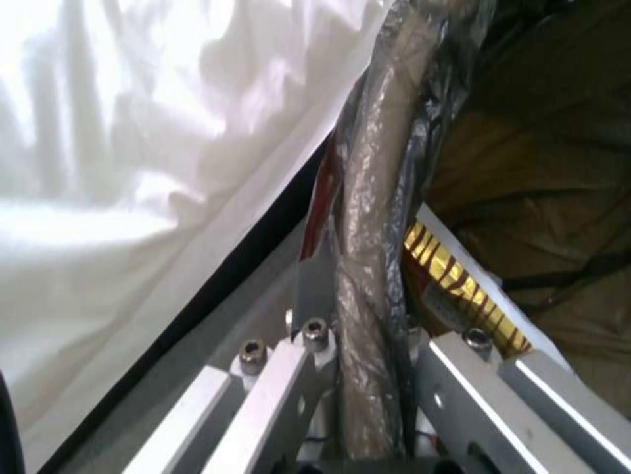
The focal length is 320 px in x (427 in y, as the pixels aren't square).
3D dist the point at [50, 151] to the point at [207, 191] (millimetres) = 105
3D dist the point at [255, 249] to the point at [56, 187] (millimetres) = 202
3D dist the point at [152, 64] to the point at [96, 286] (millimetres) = 117
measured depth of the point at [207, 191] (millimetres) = 266
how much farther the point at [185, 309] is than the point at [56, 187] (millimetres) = 118
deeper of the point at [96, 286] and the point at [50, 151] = point at [96, 286]
